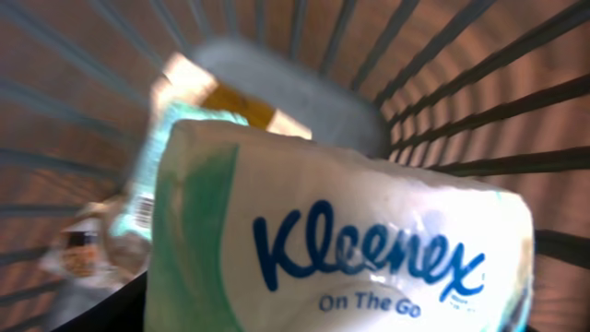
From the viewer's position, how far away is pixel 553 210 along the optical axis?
118 mm

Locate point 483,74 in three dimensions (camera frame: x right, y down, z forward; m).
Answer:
(0.116, -0.057, 0.183)

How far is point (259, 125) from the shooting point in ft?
0.948

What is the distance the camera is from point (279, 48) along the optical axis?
0.959ft

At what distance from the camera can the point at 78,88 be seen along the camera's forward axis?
0.202 m

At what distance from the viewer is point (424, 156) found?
234 millimetres

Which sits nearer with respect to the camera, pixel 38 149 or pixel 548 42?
pixel 548 42

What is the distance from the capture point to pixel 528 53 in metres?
0.154

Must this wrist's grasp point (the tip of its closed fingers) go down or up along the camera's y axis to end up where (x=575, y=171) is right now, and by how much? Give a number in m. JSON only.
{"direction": "up", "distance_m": 0.032}

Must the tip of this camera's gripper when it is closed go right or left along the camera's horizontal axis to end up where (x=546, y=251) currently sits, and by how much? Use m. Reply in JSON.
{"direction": "right", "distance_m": 0.097}

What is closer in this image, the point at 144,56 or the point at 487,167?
the point at 487,167

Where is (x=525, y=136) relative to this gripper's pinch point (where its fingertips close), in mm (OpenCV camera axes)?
(114, -48, 50)

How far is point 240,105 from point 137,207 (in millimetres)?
129

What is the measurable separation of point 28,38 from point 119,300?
0.171m

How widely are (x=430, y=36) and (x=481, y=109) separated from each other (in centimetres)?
5.9

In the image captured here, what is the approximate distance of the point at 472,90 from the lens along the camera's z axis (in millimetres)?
194

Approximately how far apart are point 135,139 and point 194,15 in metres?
0.128

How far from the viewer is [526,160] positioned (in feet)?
0.457

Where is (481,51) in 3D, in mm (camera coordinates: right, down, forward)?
(112, -70, 179)

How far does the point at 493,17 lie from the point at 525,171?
0.086m

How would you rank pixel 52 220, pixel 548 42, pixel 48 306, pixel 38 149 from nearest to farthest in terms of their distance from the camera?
pixel 548 42 → pixel 38 149 → pixel 52 220 → pixel 48 306

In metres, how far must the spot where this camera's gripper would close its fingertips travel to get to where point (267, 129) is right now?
0.208

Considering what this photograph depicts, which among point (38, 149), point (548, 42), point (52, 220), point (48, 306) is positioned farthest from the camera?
point (48, 306)

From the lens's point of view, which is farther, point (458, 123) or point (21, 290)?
point (21, 290)

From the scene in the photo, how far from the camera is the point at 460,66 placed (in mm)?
197

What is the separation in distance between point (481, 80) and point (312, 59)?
0.149 metres

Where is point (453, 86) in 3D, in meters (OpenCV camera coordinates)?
(0.110, -0.056, 0.208)
